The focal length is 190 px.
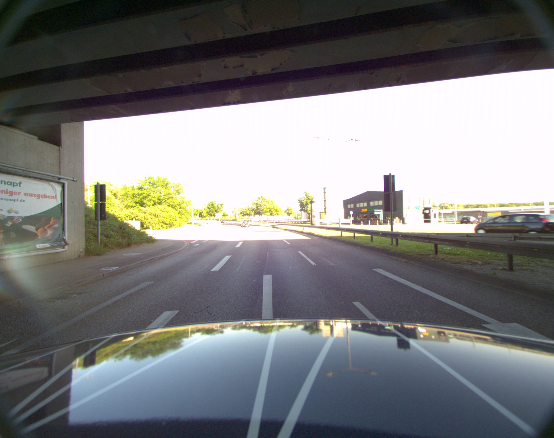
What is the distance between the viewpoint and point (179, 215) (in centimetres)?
4868

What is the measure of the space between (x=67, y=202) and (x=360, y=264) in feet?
38.1

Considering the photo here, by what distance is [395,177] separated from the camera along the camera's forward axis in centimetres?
956

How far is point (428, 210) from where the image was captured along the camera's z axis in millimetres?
43318

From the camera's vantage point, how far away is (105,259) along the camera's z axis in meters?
8.57

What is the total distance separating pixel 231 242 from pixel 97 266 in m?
9.62

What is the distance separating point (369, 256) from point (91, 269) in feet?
34.9

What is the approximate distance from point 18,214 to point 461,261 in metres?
14.4

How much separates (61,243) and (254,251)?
777 cm

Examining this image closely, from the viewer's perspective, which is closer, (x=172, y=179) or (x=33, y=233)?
(x=33, y=233)

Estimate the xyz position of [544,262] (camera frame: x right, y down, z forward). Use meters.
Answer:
(5.18, 0.81, 3.79)

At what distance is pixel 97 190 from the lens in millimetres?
9631

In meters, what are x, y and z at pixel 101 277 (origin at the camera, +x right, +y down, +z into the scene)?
(-5.45, 1.73, 6.02)

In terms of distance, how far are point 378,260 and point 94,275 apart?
9.89m

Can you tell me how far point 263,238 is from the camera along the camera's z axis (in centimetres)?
1863

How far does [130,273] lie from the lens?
699 centimetres

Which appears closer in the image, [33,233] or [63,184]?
[33,233]

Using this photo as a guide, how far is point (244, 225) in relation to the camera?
159ft

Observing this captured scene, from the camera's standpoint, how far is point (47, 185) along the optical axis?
706 cm

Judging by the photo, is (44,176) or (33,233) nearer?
(33,233)

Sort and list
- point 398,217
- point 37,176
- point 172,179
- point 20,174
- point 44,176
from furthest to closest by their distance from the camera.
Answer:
1. point 172,179
2. point 398,217
3. point 44,176
4. point 37,176
5. point 20,174

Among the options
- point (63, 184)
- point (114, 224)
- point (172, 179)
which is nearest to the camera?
point (63, 184)

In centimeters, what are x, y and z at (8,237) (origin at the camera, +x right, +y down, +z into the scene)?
(-833, 49, 600)
